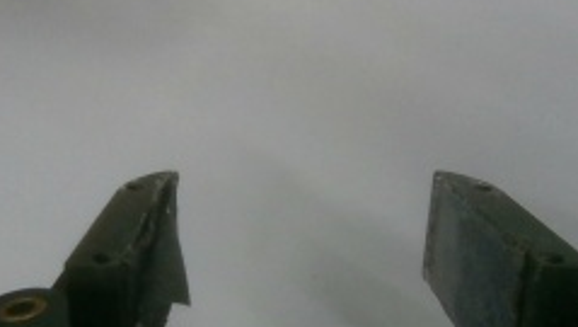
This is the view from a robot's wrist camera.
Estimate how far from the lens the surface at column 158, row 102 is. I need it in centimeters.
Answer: 17.4 centimeters
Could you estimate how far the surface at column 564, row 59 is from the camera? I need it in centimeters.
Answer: 16.5 centimeters
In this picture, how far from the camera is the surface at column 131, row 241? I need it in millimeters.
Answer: 74 millimeters
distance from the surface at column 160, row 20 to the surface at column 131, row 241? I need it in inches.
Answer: 5.2 inches
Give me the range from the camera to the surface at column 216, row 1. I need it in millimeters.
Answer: 188 millimeters
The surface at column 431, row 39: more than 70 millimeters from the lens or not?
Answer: Yep
